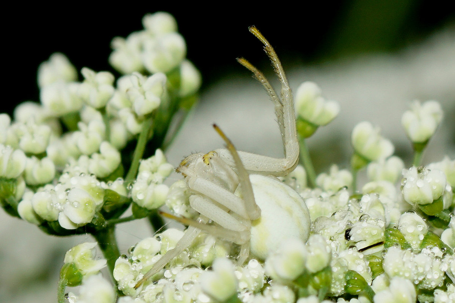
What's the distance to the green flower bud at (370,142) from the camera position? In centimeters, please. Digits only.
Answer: 4.5
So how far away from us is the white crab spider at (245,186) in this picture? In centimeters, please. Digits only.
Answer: 3.4
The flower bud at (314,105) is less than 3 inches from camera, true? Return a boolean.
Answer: true
